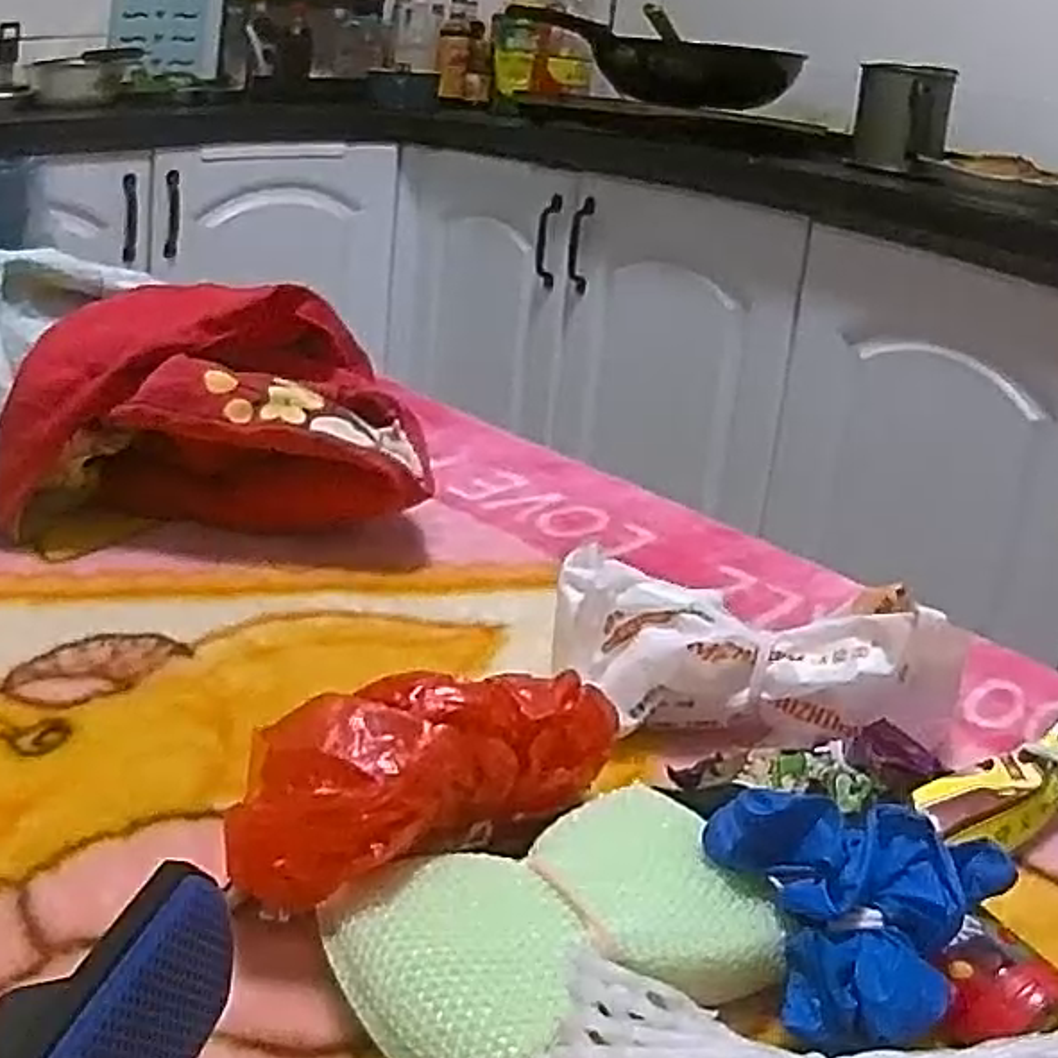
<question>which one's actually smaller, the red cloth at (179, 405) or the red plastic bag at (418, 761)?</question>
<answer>red plastic bag</answer>
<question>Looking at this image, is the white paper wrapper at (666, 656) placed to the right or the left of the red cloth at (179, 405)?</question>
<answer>right</answer>
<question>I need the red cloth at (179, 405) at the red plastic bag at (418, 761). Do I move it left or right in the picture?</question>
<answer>right</answer>
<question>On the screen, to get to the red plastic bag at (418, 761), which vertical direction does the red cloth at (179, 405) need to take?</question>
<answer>down</answer>
